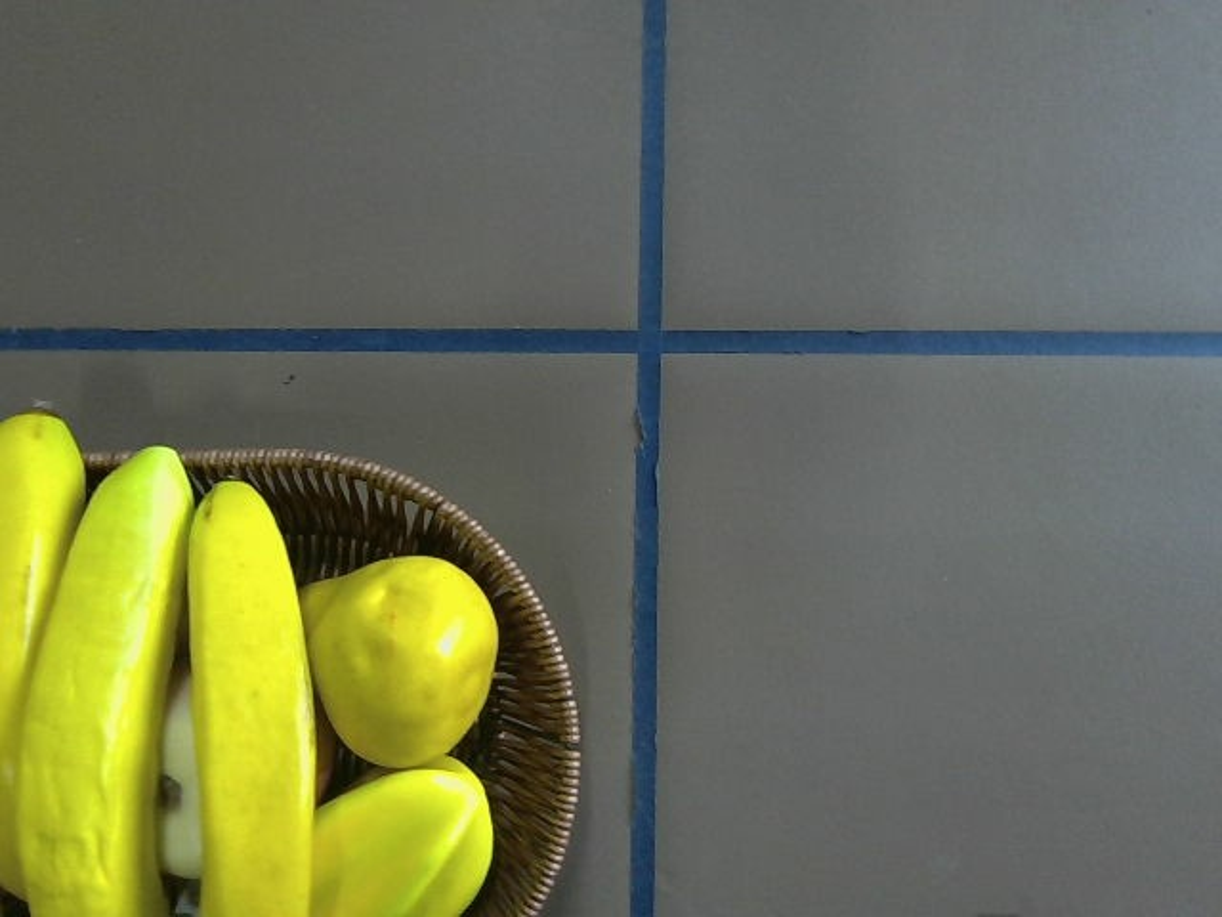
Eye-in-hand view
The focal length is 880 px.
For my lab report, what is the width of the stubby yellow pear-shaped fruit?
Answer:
roughly 6.6 cm
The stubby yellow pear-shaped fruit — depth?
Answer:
I'd say 30.1 cm.
